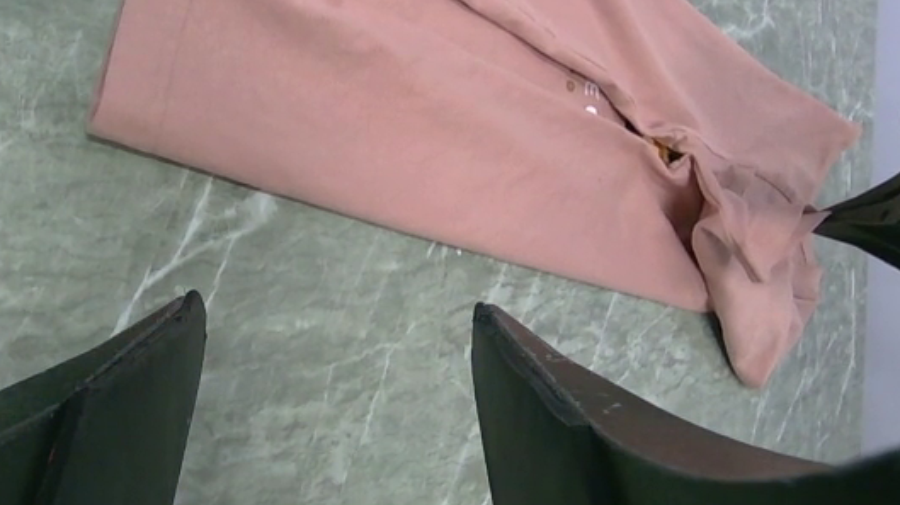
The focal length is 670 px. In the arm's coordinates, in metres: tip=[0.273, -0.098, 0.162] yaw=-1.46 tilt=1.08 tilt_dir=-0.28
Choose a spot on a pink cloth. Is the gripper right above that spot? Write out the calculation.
Pink cloth: pixel (375, 28)
Where the gripper would land: (135, 298)
Offset right in the image ≈ 0.110 m
Offset up in the image ≈ 0.135 m
Image right, in the arm's axes = (cos(yaw), sin(yaw)) = (cos(-1.46), sin(-1.46)) = (0.111, -0.994)
Image up, in the arm's axes = (-sin(yaw), cos(yaw)) = (0.994, 0.111)
Move = offset right * image right + offset up * image up = 0.110 * (0.111, -0.994) + 0.135 * (0.994, 0.111) = (0.146, -0.094) m
New position = tip + move = (0.273, -0.098) + (0.146, -0.094) = (0.419, -0.192) m
Distance to move = sqrt(0.146^2 + (-0.094)^2) = 0.174 m
Lined up (within 0.02 m)? 0.174 >= 0.02, so no
